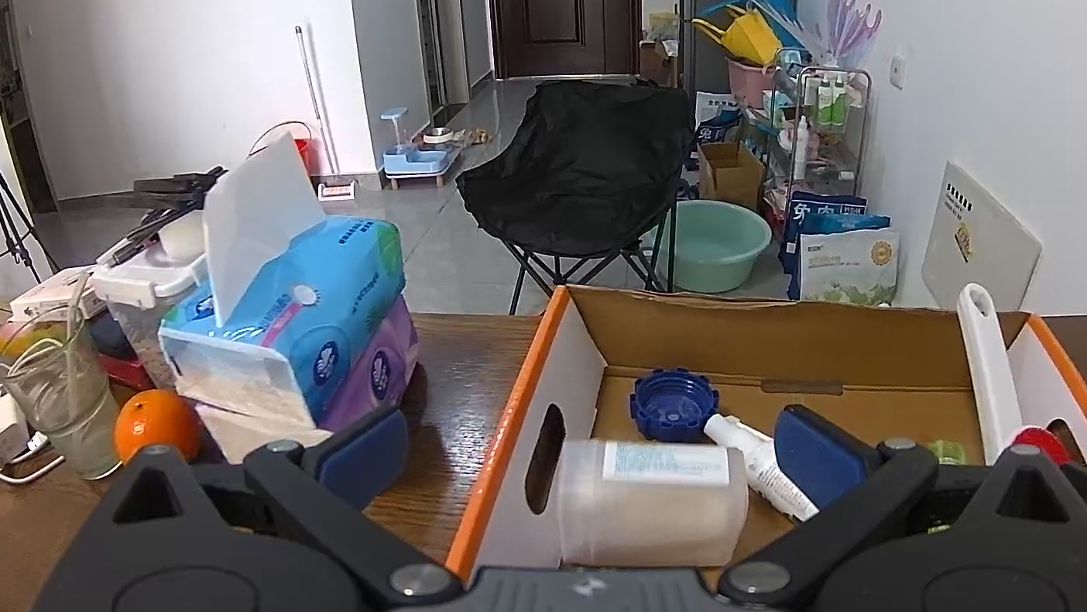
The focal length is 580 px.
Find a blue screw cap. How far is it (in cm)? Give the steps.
Pixel: (672, 404)
Opposite edges: (629, 405), (718, 405)
Size in the image = 718 - 629 = 89 px
True size ≈ 5.3 cm
Distance from the camera = focal length × true size / size in the image = 580 × 5.3 / 89 = 34.5 cm
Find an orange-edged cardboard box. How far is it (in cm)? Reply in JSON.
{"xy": [494, 476], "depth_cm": 23.3}
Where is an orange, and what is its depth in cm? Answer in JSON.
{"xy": [155, 426], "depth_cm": 27.7}
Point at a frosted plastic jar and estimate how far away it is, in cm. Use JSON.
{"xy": [650, 501], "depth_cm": 23.4}
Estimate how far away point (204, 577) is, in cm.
4.9
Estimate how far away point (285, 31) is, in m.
2.197
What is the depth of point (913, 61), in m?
1.336
